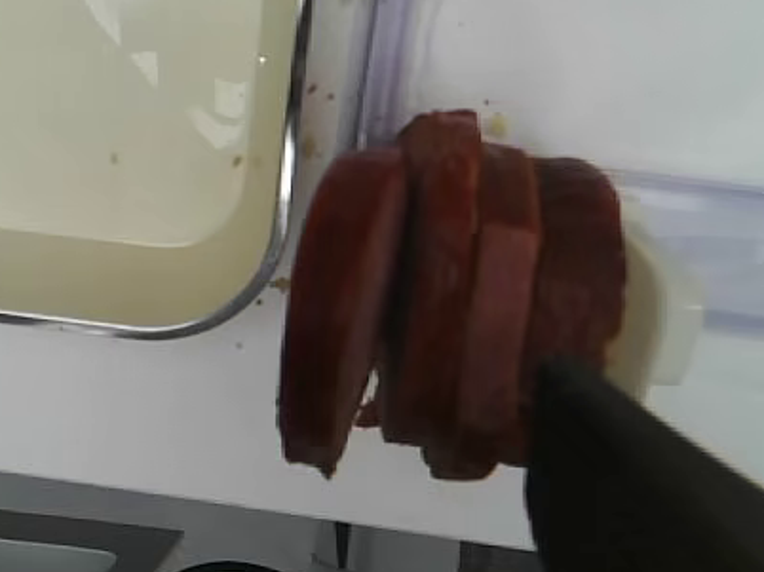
Question: Estimate the left/right move needed to align the gripper with the meat patties at pixel (457,299).
1. right: 3.3 centimetres
2. left: 3.3 centimetres
Answer: 1

Question: Robot self-check: advance 6 centimetres in gripper direction; still short of the meat patties at pixel (457,299)?
1. Yes
2. No
Answer: 2

